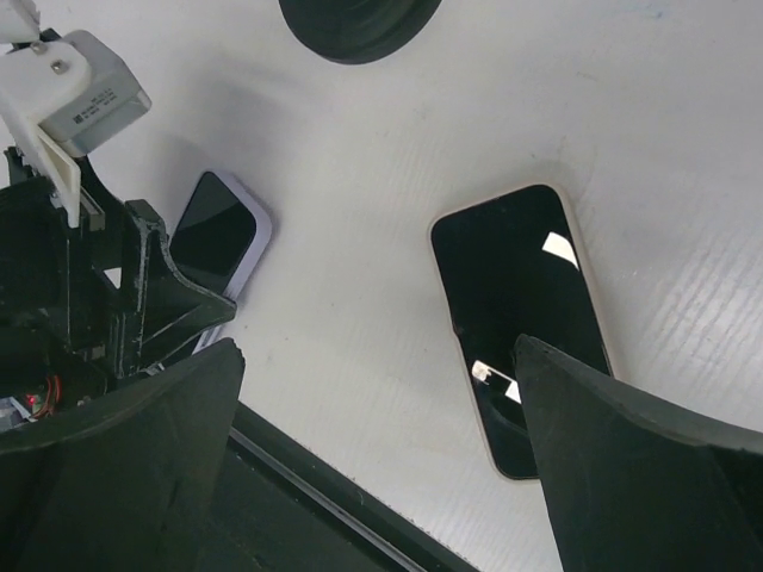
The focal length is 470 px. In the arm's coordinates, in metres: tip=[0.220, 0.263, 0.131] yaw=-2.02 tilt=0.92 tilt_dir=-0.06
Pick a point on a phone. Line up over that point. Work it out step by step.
Phone: at (221, 237)
Going straight down, the gripper lands at: (472, 314)
Error right in the picture ≈ -0.177 m
Error up in the picture ≈ 0.045 m
Picture right, in the arm's axes = (cos(yaw), sin(yaw)) = (cos(-2.02), sin(-2.02)) = (-0.434, -0.901)
Picture up, in the arm's axes = (-sin(yaw), cos(yaw)) = (0.901, -0.434)
Move = error right · picture right + error up · picture up = -0.177 · (-0.434, -0.901) + 0.045 · (0.901, -0.434) = (0.117, 0.140) m
New position = tip + move = (0.220, 0.263) + (0.117, 0.140) = (0.337, 0.403) m
Distance to move = √(0.117² + 0.140²) = 0.182 m
Lined up before moving (within 0.02 m)? 0.182 ≥ 0.02, so no
